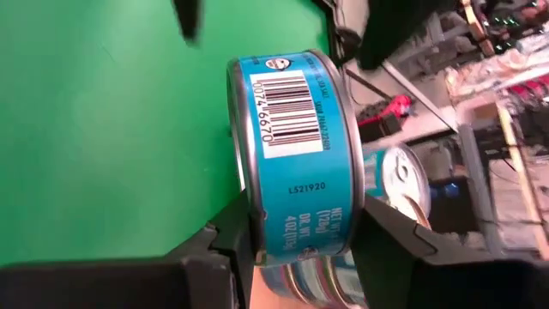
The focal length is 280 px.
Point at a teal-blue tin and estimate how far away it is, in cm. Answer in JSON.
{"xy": [296, 149], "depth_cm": 8.0}
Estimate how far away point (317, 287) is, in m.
0.208
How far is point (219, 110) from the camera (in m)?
0.335
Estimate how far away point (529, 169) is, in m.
2.442
